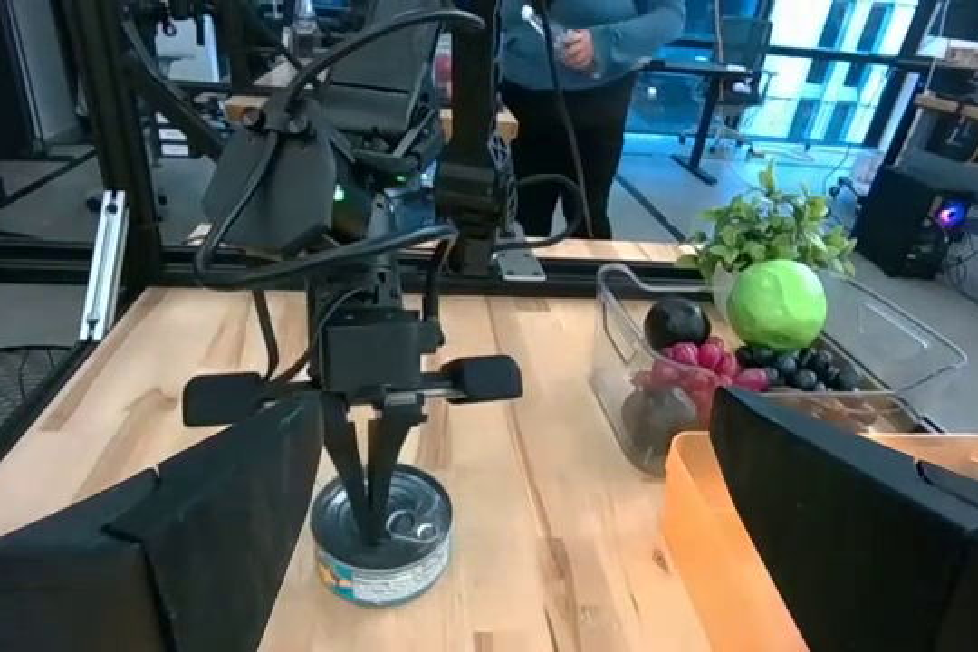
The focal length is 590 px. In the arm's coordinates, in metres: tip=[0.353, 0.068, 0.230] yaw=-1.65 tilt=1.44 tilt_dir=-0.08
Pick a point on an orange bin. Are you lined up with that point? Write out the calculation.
Orange bin: pixel (741, 609)
Where the gripper would land if lowered straight down: below the picture
Error right in the picture ≈ 0.131 m
Error up in the picture ≈ 0.107 m
Picture right, in the arm's axes = (cos(yaw), sin(yaw)) = (cos(-1.65), sin(-1.65)) = (-0.079, -0.997)
Picture up, in the arm's axes = (-sin(yaw), cos(yaw)) = (0.997, -0.079)
Move = error right × picture right + error up × picture up = 0.131 × (-0.079, -0.997) + 0.107 × (0.997, -0.079) = (0.096, -0.139) m
Target = tip + move = (0.353, 0.068) + (0.096, -0.139) = (0.449, -0.071) m
Distance to move = √(0.096² + (-0.139)²) = 0.169 m
Lined up (within 0.02 m)? 0.169 ≥ 0.02, so no
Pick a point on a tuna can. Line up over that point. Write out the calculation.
Tuna can: pixel (379, 576)
Where the gripper would land if lowered straight down: below the picture
Error right in the picture ≈ -0.057 m
Error up in the picture ≈ 0.134 m
Picture right, in the arm's axes = (cos(yaw), sin(yaw)) = (cos(-1.65), sin(-1.65)) = (-0.079, -0.997)
Picture up, in the arm's axes = (-sin(yaw), cos(yaw)) = (0.997, -0.079)
Move = error right × picture right + error up × picture up = -0.057 × (-0.079, -0.997) + 0.134 × (0.997, -0.079) = (0.138, 0.046) m
Target = tip + move = (0.353, 0.068) + (0.138, 0.046) = (0.491, 0.114) m
Distance to move = √(0.138² + 0.046²) = 0.145 m
Lined up already (within 0.02 m)? 0.145 ≥ 0.02, so no
